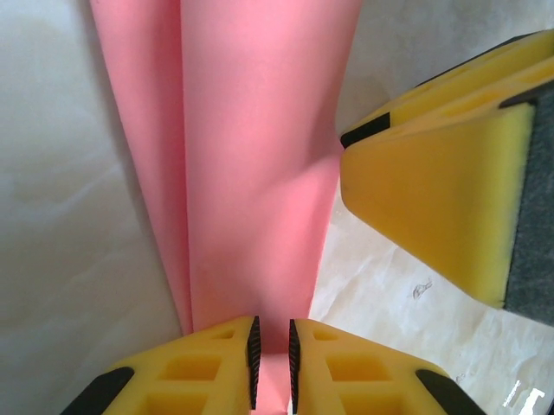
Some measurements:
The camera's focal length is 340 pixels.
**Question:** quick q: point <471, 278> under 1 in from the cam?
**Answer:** No

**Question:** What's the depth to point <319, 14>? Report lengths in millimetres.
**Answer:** 92 mm

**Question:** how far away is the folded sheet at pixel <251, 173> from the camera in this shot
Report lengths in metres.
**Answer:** 0.084 m

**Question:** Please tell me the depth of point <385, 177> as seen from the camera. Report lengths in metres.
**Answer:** 0.072 m

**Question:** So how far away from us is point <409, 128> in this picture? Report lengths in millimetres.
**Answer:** 69 mm

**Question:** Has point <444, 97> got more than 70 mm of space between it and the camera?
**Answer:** Yes

